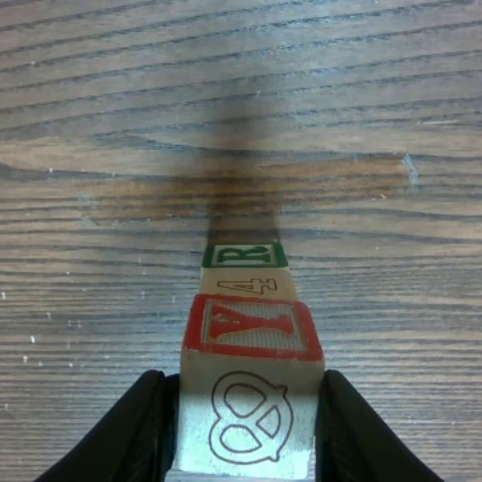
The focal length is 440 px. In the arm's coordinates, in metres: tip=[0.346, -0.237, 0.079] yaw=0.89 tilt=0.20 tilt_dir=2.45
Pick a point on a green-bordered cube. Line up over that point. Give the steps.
Green-bordered cube: at (222, 255)
Going straight down, the gripper lands at: (228, 396)
Gap right in the picture ≈ -0.002 m
Gap up in the picture ≈ 0.011 m
Picture right, in the arm's axes = (cos(yaw), sin(yaw)) = (cos(0.89), sin(0.89)) = (0.629, 0.777)
Picture up, in the arm's axes = (-sin(yaw), cos(yaw)) = (-0.777, 0.629)
Move = gap right × picture right + gap up × picture up = -0.002 × (0.629, 0.777) + 0.011 × (-0.777, 0.629) = (-0.010, 0.005) m
New position = tip + move = (0.346, -0.237) + (-0.010, 0.005) = (0.336, -0.232) m
Length of the move = √((-0.010)² + 0.005²) = 0.011 m
Lined up already (within 0.02 m)? 0.011 < 0.02, so yes
